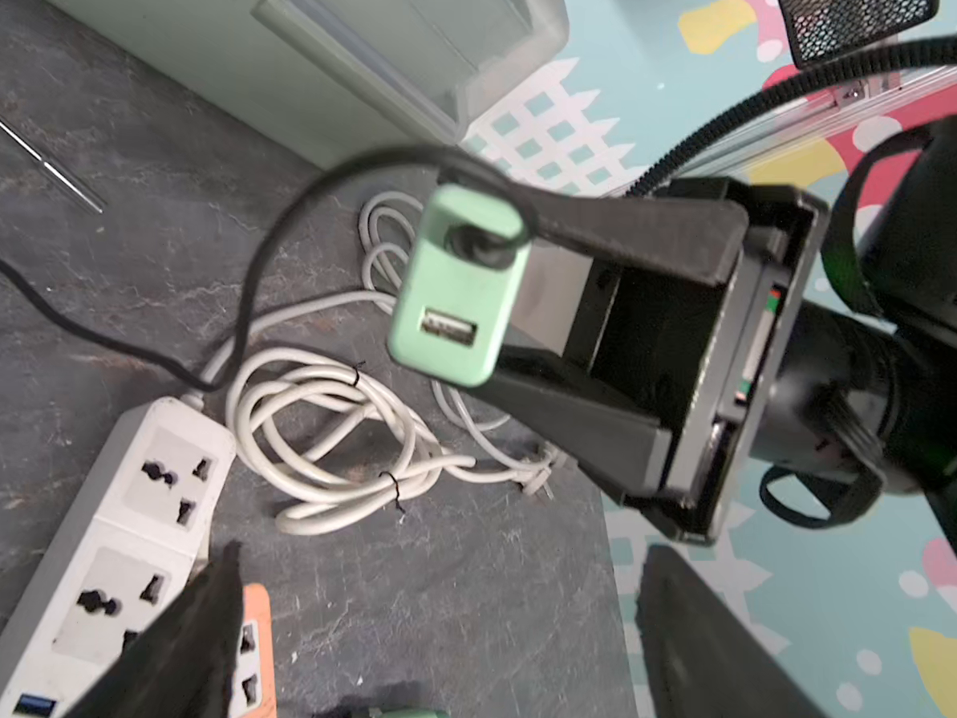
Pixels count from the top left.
Using the gripper's own axes, the move from the fingertips to the mint-green wall adapter at (463, 272) is 0.2 inches to the right, 1.4 inches up and 1.9 inches forward.
To be level with the white rectangular power strip, the gripper must still advance 3.4 inches.
For alignment with the white rectangular power strip, the direction of travel is left.
